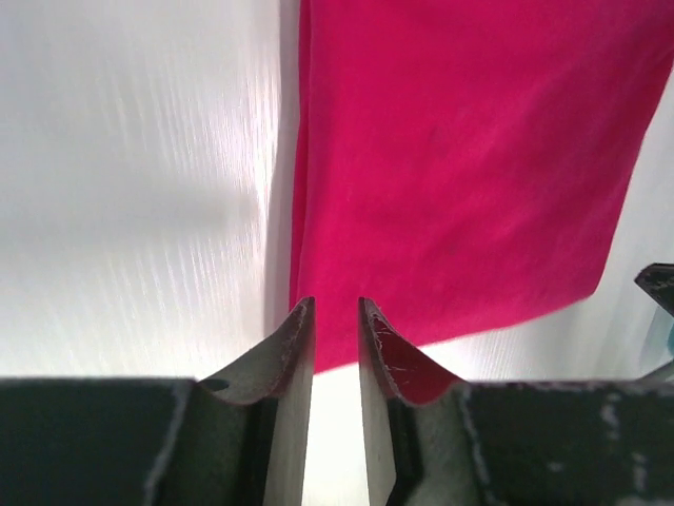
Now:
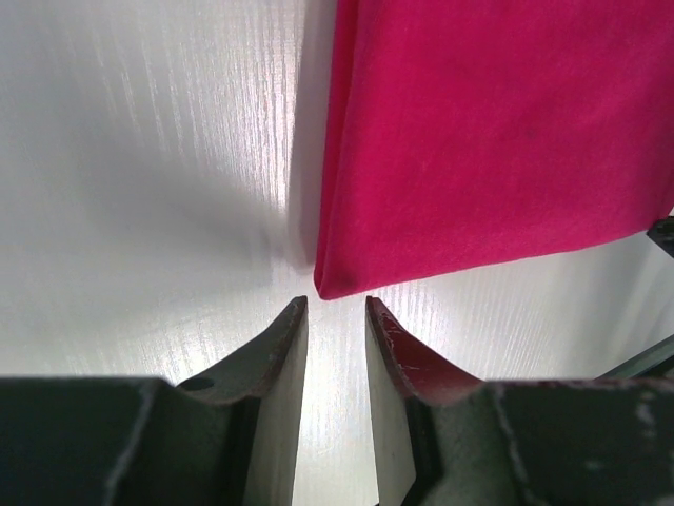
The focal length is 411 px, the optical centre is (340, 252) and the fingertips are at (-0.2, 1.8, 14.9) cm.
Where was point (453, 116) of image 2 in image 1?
[384, 248]
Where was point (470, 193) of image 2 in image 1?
[402, 300]
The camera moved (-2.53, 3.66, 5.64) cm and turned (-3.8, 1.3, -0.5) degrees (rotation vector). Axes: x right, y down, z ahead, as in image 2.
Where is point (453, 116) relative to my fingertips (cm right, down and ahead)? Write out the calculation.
Match in image 1: (384, 248)
Lens distortion: small
With the camera's turn undone = (384, 248) rotated by (3.8, -1.3, 0.5) degrees = (375, 221)
Parallax in y = 221 - 116 = 105 px
Pixels from centre = 221 - 252 = -31 px
Depth = (focal length * move down - pixels from centre * move ahead) / parallax = (411 * 3.66 - (-31) * 5.64) / 105 = (1504.26 - (-174.84)) / 105 = 1679.1 / 105 = 16.0 cm
Right of the camera = (x - centre x) * depth / focal length = (453 - 340) * 16.0 / 411 = 4.4 cm
Down from the camera = (y - centre y) * depth / focal length = (116 - 252) * 16.0 / 411 = -5.3 cm
Offset = (right, down, depth) - fingertips = (4.4, -5.3, 16.0) - (-0.2, 1.8, 14.9) = (4.6, -7.1, 1.1) cm
Is that point where the fingertips would close? no
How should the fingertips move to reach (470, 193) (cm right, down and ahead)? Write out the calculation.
Match in image 1: (402, 300)
Lens distortion: small
With the camera's turn undone = (402, 300) rotated by (3.8, -1.3, 0.5) degrees = (392, 273)
Parallax in y = 273 - 193 = 80 px
Pixels from centre = 273 - 252 = 21 px
Depth = (focal length * move down - pixels from centre * move ahead) / parallax = (411 * 3.66 - 21 * 5.64) / 80 = (1504.26 - 118.44) / 80 = 1385.82 / 80 = 17.3 cm
Right of the camera = (x - centre x) * depth / focal length = (470 - 340) * 17.3 / 411 = 5.5 cm
Down from the camera = (y - centre y) * depth / focal length = (193 - 252) * 17.3 / 411 = -2.5 cm
Offset = (right, down, depth) - fingertips = (5.5, -2.5, 17.3) - (-0.2, 1.8, 14.9) = (5.7, -4.3, 2.4) cm
Is that point where the fingertips would close? no
